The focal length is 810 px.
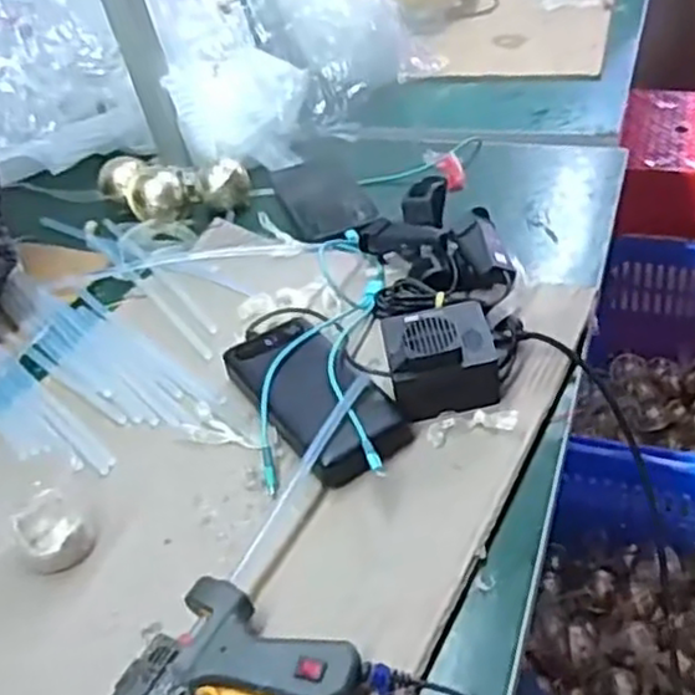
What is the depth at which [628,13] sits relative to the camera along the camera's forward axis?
113.7 cm

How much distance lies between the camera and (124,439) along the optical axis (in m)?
0.631

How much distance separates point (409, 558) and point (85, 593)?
19.8 cm

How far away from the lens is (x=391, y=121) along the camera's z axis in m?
0.991

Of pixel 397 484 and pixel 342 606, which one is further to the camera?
pixel 397 484

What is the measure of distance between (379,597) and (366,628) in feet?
0.075

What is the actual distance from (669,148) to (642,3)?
11.09 inches

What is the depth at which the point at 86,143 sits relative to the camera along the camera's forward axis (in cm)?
97.8

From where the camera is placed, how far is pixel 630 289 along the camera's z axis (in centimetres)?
138.7

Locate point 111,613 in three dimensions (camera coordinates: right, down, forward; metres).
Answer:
(-0.138, 0.158, 0.520)

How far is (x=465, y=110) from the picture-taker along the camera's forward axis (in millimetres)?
978

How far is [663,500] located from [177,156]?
28.53 inches

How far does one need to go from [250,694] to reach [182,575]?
0.360ft

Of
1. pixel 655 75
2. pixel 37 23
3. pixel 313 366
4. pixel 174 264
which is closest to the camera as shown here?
pixel 313 366

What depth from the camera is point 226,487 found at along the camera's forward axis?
586 millimetres

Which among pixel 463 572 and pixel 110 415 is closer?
pixel 463 572

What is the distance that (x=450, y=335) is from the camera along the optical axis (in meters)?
0.575

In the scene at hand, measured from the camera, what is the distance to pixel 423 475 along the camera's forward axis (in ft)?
1.848

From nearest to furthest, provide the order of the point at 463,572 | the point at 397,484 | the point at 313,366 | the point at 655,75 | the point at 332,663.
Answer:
1. the point at 332,663
2. the point at 463,572
3. the point at 397,484
4. the point at 313,366
5. the point at 655,75

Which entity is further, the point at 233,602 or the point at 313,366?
the point at 313,366

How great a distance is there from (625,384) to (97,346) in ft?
3.141

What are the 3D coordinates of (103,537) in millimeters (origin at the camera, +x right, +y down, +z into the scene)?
(-154, 122, 563)

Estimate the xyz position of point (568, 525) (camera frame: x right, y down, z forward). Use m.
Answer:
(0.321, 0.257, 1.151)
